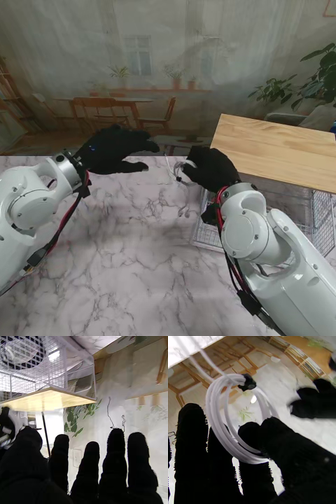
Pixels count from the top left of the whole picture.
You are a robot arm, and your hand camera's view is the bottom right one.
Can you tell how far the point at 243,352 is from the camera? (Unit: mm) 875 mm, roughly.
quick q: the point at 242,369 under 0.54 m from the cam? no
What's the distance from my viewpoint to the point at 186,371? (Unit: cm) The camera is 74.6 cm from the point at 186,371.
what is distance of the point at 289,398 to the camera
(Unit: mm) The depth is 784 mm.
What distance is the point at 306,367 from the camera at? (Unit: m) Somewhere near 0.907 m.
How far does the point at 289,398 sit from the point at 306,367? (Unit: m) I get 0.248 m.
